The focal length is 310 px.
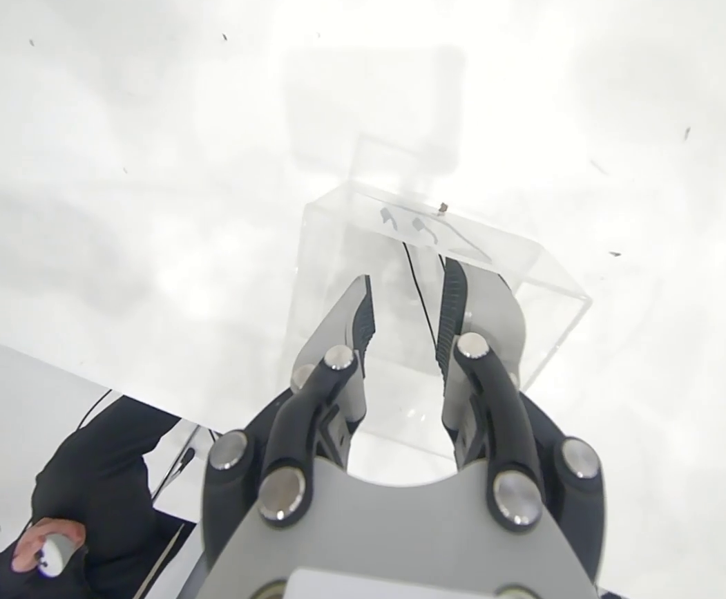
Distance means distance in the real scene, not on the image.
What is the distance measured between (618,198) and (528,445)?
0.104 m

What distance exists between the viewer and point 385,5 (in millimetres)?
95

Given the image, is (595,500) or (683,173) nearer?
(595,500)

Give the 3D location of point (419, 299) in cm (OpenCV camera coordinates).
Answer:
(2.9, -0.1, 15.0)

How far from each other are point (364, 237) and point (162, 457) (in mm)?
1802

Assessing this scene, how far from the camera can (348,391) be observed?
8.4cm

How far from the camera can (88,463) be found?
71.0 cm

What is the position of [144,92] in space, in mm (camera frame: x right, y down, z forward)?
(-86, -83, 130)

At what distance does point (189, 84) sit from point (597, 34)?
0.147 metres

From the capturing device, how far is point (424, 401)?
185 mm

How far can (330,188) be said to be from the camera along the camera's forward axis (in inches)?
5.17

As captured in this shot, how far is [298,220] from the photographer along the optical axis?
14.3 centimetres

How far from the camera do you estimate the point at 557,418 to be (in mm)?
169

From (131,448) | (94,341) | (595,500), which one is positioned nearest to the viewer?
(595,500)

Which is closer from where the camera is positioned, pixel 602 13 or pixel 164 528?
pixel 602 13

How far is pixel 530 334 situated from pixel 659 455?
118 millimetres

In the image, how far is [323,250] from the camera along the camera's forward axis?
0.485 feet

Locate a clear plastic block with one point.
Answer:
[528,273]

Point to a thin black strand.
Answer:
[418,292]
